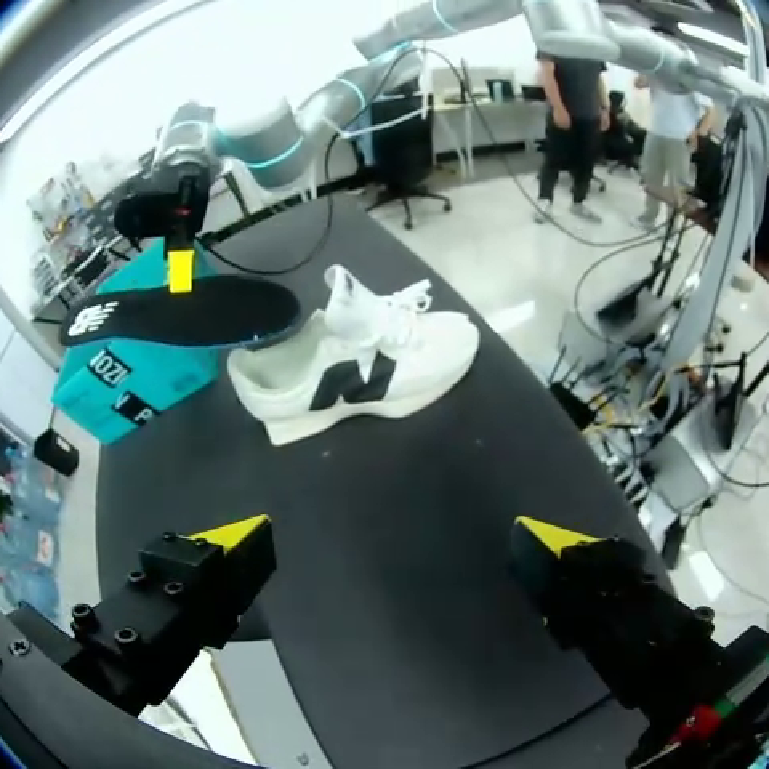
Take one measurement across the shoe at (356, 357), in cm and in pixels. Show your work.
Physical span ≈ 25.2 cm
Opposite edges: (268, 435), (429, 295)
Apparent span = √((429 - 268)² + (435 - 295)²) = 213 px
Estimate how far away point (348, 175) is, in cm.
273.8
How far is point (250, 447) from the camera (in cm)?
40.6
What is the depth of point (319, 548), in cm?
31.9
